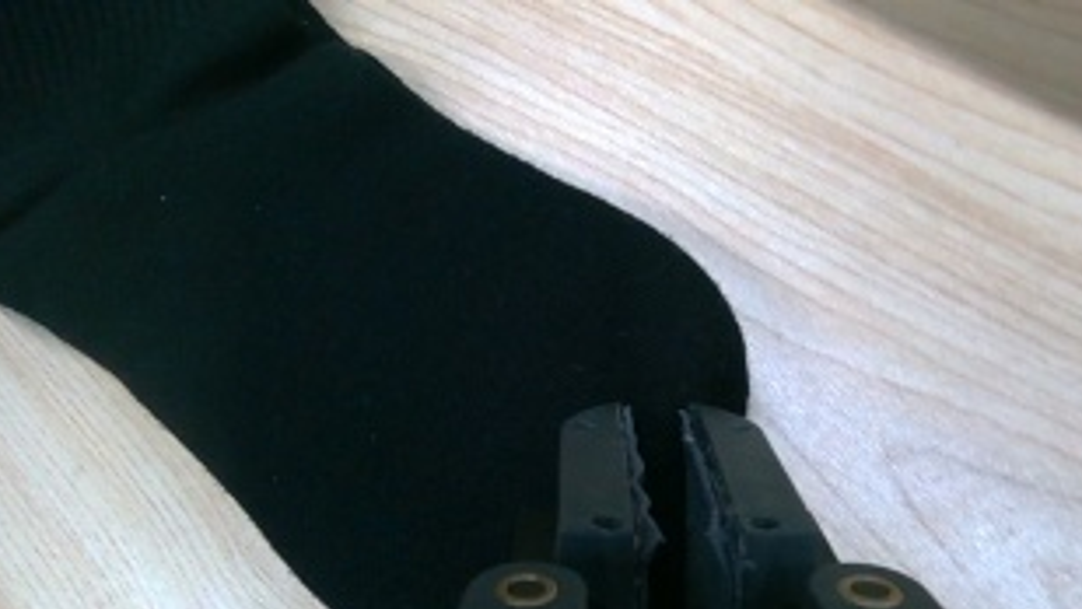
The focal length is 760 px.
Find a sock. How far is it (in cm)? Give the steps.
Pixel: (362, 302)
Edge pixels: (221, 482), (452, 127)
Apparent span = √((452 − 221)² + (482 − 127)²) = 424 px
Physical span ≈ 7.9 cm
Depth = focal length × physical span / apparent span = 760 × 7.9 / 424 = 14.2 cm
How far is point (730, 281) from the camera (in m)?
0.13
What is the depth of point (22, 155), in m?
0.17
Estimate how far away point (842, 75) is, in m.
0.14
